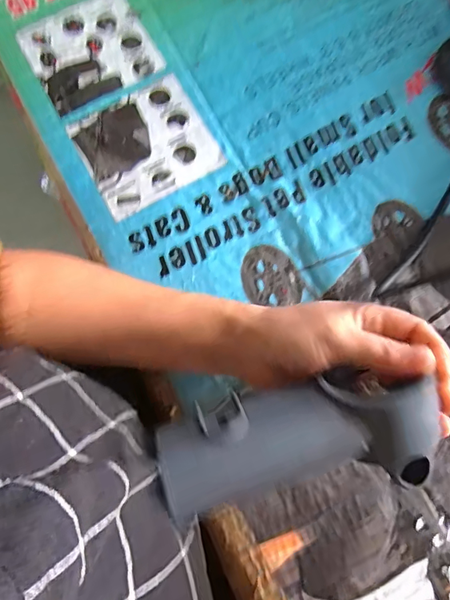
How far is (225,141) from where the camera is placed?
1.187ft

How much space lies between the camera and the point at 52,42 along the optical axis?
37.3 centimetres

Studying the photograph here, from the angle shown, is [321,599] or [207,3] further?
[207,3]

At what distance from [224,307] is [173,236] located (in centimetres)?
8.9

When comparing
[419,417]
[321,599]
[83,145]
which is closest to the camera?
[419,417]

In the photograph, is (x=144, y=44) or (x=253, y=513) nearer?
(x=253, y=513)

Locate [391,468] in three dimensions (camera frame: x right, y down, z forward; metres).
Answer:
(0.090, 0.087, 0.253)

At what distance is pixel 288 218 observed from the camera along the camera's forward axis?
1.157 ft

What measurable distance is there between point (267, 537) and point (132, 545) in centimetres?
15.6

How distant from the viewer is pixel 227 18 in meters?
0.370

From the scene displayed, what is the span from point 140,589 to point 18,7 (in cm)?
45.0

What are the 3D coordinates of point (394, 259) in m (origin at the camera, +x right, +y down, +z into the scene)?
(0.136, -0.035, 0.350)

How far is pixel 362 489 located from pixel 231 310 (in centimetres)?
16.3

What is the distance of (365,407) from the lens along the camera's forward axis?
24.5 centimetres

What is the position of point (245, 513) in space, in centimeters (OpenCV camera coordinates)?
(1.5, 14.4, 33.7)

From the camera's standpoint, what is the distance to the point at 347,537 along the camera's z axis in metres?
0.335

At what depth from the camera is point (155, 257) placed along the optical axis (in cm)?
35.0

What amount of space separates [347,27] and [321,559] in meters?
0.426

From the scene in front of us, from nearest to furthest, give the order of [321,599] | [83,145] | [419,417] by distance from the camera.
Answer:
[419,417]
[321,599]
[83,145]

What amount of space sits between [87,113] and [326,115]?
0.206 metres

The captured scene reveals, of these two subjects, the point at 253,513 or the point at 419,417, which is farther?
the point at 253,513

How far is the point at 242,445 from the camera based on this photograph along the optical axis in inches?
9.84

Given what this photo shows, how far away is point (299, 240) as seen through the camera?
0.352 metres
